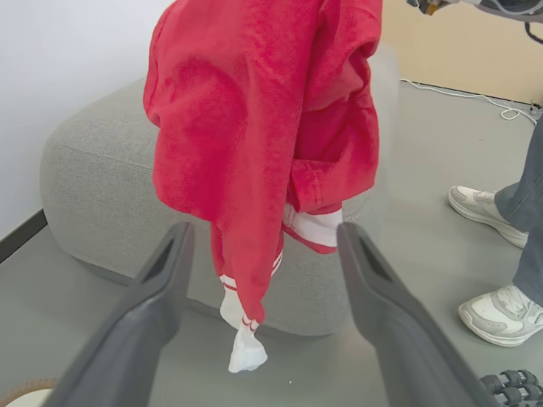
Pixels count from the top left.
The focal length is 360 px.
Find out if the seat seen at column 97, row 185 is farther than 700 millimetres from the camera
Reply YES or NO.
NO.

Find out if the clothing seen at column 258, row 89 is farther than 100 millimetres from the camera
Reply YES or NO.
YES.

Find out if the point at column 404, row 186 is farther than 400 millimetres from the camera
Reply YES or NO.
YES.

